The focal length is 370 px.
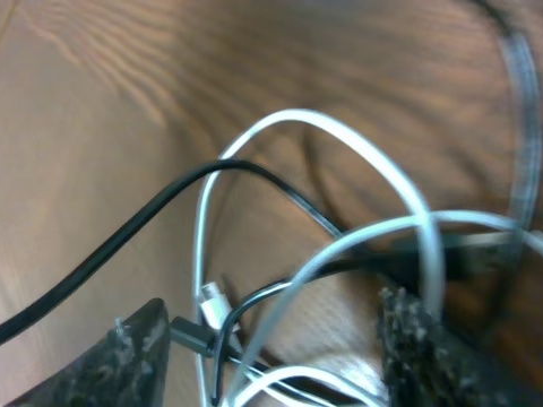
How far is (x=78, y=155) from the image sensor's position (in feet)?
0.907

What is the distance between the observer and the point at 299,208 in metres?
0.153

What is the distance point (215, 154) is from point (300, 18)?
0.259 ft

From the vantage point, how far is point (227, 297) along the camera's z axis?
163mm

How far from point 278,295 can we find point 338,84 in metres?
0.092

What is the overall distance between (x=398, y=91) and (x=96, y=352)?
13.0 centimetres

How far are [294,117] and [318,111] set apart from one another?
12 mm

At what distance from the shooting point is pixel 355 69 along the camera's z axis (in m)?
0.154

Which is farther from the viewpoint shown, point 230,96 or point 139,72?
point 139,72

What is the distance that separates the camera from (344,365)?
0.128 metres

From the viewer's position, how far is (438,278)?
0.367 ft

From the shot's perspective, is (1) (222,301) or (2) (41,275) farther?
(2) (41,275)

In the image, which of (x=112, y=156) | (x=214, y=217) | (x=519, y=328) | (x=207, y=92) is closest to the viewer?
(x=519, y=328)

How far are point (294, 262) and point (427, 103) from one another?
0.255 feet

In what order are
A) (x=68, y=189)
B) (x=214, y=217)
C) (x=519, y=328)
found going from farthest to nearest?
(x=68, y=189)
(x=214, y=217)
(x=519, y=328)

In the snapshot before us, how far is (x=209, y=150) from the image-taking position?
19.3cm

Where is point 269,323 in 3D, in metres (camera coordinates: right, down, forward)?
(-0.001, 0.049, 0.148)

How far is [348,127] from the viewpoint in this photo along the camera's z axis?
5.86 inches

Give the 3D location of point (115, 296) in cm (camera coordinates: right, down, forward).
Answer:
(-8.9, 5.4, 20.9)

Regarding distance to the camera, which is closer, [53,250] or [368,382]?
[368,382]

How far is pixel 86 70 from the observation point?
305 mm

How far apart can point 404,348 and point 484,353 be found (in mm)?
48

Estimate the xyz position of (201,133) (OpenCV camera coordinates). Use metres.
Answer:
(-0.038, -0.038, 0.200)
